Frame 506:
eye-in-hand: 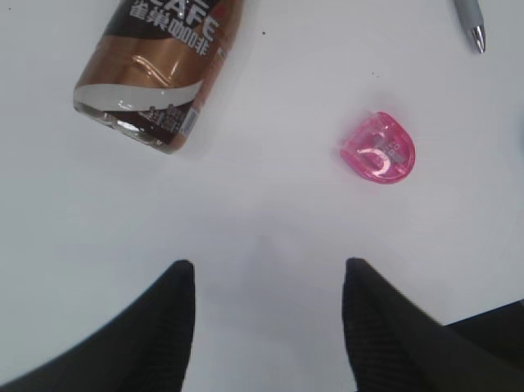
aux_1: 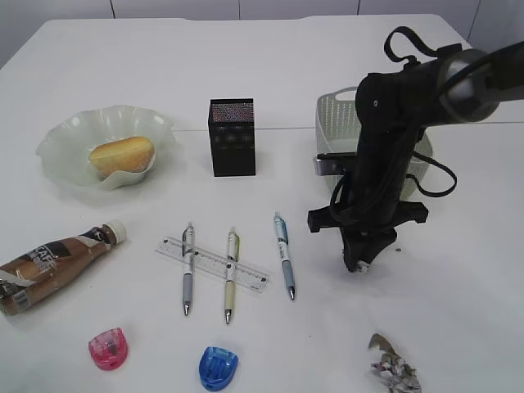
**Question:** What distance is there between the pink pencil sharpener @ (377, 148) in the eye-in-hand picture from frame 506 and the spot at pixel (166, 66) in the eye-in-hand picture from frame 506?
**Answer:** 13.1 centimeters

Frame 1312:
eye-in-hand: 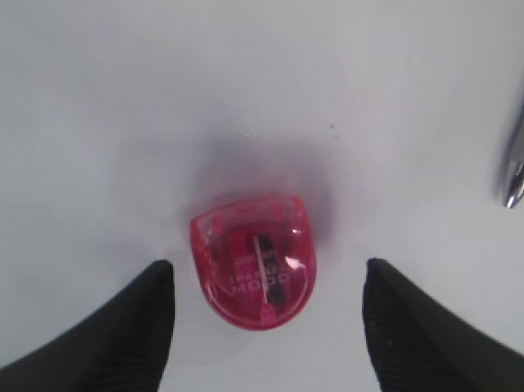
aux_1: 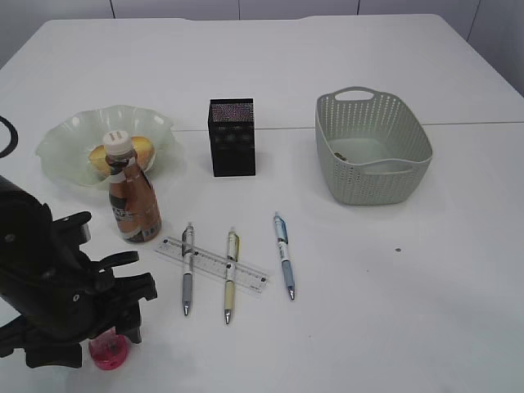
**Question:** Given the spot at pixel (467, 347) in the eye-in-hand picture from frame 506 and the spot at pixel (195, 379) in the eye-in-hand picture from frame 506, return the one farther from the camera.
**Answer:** the spot at pixel (195, 379) in the eye-in-hand picture from frame 506

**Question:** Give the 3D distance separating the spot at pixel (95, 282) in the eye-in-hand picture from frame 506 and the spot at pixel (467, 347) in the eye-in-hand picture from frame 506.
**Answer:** 22.6 centimeters

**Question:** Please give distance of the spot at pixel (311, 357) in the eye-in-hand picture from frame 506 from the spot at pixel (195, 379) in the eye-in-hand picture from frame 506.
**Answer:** 7.7 centimeters

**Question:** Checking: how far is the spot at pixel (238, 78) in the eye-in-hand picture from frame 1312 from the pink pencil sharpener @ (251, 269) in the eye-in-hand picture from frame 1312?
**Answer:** 5.7 centimeters

